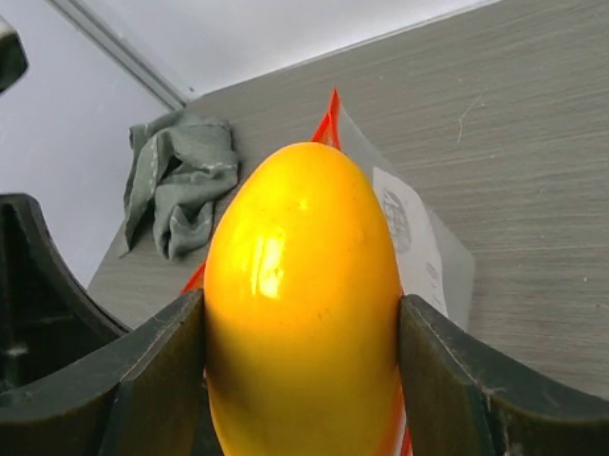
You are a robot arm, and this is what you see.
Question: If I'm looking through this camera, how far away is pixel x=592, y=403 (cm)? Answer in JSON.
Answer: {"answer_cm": 7.0}

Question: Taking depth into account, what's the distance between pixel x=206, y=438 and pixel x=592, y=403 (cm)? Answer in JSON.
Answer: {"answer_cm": 13.9}

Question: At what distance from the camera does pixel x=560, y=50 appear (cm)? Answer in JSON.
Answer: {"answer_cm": 45.2}

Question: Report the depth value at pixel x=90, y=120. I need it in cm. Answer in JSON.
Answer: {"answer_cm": 82.4}

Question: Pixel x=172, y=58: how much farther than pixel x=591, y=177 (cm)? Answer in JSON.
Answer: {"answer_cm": 50.3}

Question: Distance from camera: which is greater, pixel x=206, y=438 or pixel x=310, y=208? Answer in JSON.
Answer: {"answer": "pixel x=206, y=438"}

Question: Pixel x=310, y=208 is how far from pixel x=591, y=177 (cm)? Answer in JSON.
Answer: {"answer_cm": 31.6}

